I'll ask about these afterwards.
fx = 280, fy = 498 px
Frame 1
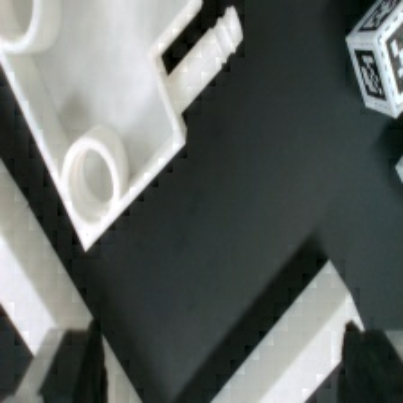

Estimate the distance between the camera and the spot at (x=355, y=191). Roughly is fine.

roughly 8 inches

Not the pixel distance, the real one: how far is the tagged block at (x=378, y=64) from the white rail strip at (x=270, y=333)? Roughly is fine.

roughly 5 inches

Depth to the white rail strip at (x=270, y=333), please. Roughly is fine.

roughly 8 inches

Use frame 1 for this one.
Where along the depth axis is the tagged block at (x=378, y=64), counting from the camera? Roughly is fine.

roughly 6 inches

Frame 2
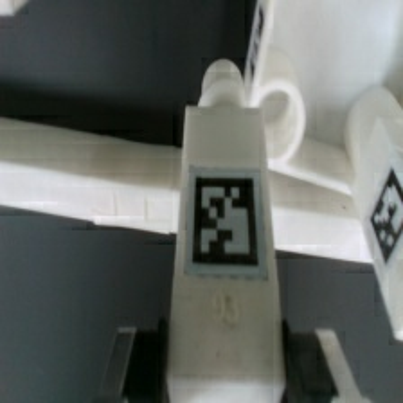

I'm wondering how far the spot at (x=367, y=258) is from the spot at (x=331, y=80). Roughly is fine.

roughly 3 inches

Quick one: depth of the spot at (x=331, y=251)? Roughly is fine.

roughly 7 inches

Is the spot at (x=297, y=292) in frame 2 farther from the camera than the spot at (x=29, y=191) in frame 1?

yes

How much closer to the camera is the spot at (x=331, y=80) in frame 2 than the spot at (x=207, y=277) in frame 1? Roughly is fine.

1 inch

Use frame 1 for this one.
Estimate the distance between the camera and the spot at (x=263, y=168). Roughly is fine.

roughly 8 inches

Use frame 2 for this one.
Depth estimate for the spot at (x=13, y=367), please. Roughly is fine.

roughly 12 inches

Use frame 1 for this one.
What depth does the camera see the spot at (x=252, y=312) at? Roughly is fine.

roughly 8 inches

